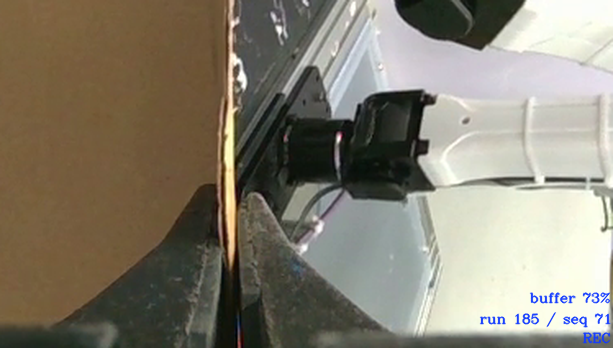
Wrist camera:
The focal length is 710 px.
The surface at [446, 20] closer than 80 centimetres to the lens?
Yes.
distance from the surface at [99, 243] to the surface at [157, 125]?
approx 3.4 centimetres
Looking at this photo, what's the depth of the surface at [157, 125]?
16.4 centimetres.
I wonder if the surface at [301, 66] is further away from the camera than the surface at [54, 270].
Yes.
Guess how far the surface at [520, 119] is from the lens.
56.0 centimetres, roughly.
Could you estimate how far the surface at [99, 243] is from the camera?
Roughly 17.2 centimetres from the viewpoint.
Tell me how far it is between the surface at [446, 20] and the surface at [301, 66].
approx 33.8 centimetres
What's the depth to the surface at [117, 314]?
Around 8.1 centimetres.
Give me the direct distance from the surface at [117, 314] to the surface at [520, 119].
I'd say 51.7 centimetres.
